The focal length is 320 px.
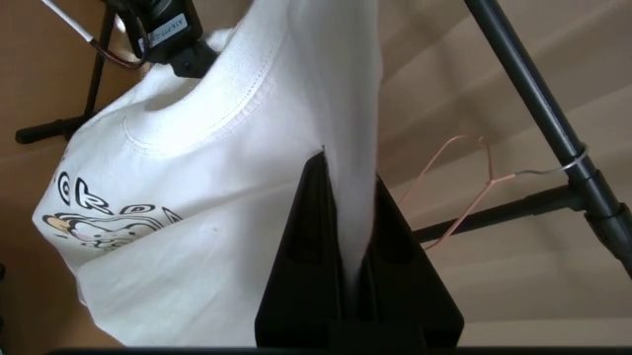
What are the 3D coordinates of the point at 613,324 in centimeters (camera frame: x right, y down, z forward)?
(53.8, 26.4, 56.3)

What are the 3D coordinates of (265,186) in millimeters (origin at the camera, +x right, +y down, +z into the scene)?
(-27, 5, 178)

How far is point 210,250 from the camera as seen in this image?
19.4cm

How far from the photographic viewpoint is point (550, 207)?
0.324 metres

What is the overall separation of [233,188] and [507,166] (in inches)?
21.95

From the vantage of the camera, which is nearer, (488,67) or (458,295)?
(488,67)

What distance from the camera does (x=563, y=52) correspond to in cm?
46.6

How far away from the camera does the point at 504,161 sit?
57.7cm

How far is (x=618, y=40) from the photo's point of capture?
0.425 meters

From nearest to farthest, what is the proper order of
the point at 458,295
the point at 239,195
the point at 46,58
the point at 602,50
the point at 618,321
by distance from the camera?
1. the point at 239,195
2. the point at 602,50
3. the point at 618,321
4. the point at 458,295
5. the point at 46,58

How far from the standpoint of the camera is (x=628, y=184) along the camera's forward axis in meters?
0.474

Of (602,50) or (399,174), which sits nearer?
(602,50)

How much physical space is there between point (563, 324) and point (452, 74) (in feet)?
1.774

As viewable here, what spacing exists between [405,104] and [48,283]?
42.76 inches

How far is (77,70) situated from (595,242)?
1556 mm

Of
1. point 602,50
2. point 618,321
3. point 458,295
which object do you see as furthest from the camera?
point 458,295

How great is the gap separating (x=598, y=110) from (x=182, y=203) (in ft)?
1.904

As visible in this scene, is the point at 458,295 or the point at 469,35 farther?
the point at 458,295

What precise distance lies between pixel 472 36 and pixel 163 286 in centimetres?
57.8

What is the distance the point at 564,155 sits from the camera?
30.0cm

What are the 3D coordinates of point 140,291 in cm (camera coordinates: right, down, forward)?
(-12.1, 7.9, 21.9)

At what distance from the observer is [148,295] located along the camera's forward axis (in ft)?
0.707

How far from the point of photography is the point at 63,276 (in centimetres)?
92.9
